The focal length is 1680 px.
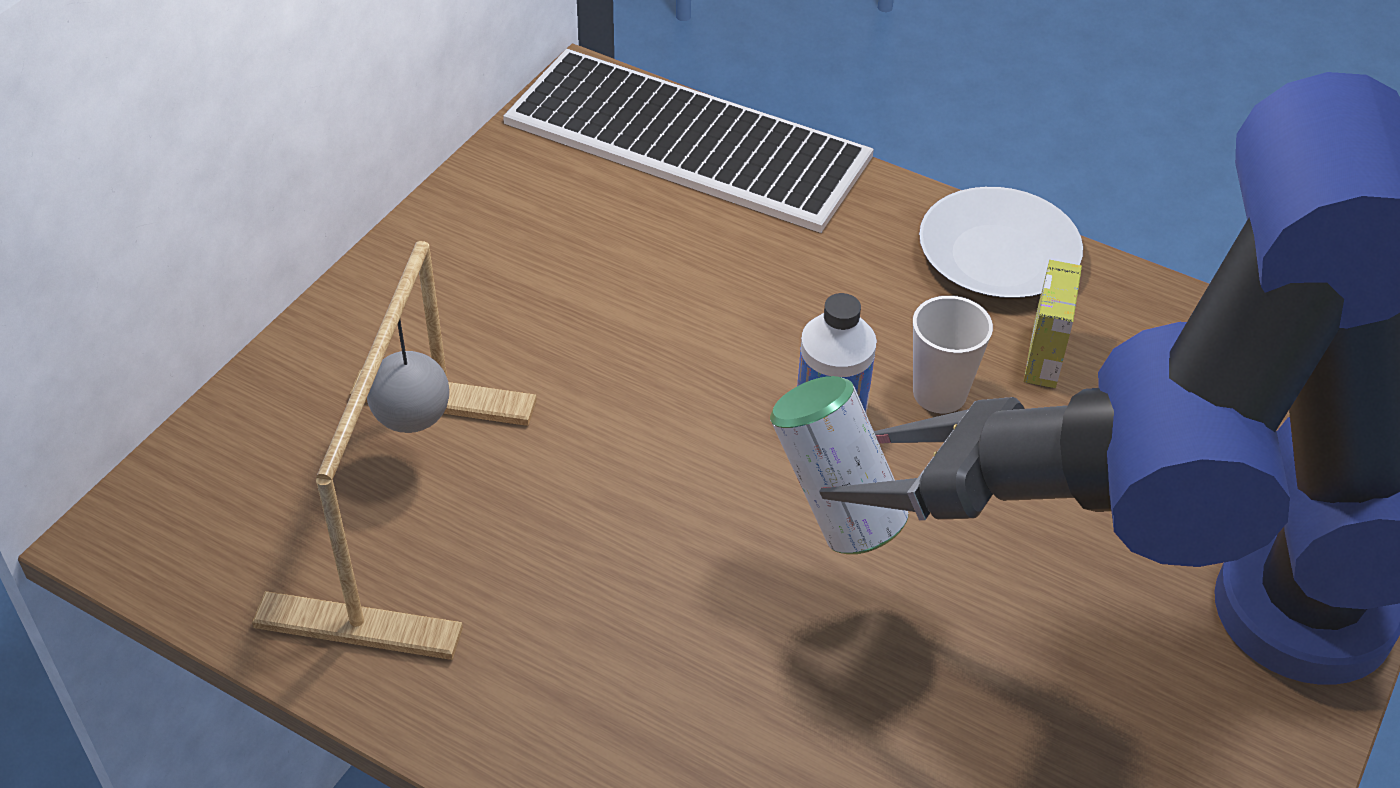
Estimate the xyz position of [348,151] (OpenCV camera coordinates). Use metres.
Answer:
(-0.322, -0.222, 1.541)

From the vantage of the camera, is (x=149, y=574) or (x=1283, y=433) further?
(x=149, y=574)

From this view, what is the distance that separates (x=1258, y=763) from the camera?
1250 mm

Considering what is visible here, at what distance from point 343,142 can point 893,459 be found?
57.4 cm

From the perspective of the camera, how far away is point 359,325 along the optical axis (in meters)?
1.538

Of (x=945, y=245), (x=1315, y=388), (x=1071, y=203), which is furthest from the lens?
(x=1071, y=203)

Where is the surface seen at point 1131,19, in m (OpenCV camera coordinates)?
(0.807, -0.700, 3.142)

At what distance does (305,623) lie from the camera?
1303 millimetres

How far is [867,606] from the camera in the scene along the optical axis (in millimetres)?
1339

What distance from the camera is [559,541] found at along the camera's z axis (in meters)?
1.376

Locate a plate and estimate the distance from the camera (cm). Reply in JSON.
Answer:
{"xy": [998, 240], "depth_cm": 162.6}

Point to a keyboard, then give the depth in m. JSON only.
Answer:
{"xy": [692, 139], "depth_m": 1.700}

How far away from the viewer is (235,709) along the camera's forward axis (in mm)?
1758

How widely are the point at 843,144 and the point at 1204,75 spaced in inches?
61.67

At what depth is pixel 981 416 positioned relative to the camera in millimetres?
1187

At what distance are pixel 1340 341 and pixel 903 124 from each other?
1.905 metres

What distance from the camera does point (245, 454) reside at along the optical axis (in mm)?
1432

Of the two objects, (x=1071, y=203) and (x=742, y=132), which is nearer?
(x=742, y=132)

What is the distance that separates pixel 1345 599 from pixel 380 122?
933mm
